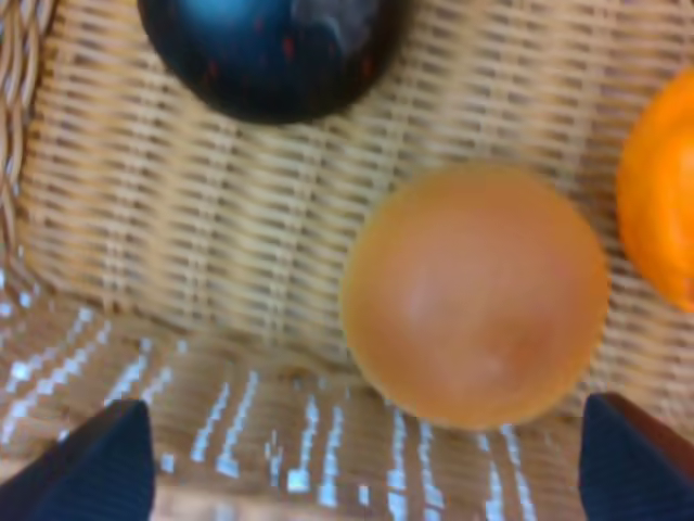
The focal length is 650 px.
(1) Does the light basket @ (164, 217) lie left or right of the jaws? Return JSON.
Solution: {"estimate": "left"}
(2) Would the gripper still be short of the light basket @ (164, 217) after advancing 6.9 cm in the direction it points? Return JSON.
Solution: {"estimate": true}
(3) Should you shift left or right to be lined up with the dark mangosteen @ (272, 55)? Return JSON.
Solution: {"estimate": "left"}
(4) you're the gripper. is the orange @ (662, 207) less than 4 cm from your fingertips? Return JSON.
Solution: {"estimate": false}
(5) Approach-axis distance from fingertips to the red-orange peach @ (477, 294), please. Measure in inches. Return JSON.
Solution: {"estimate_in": 1.4}
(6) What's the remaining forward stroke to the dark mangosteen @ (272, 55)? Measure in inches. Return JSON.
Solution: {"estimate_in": 1.8}
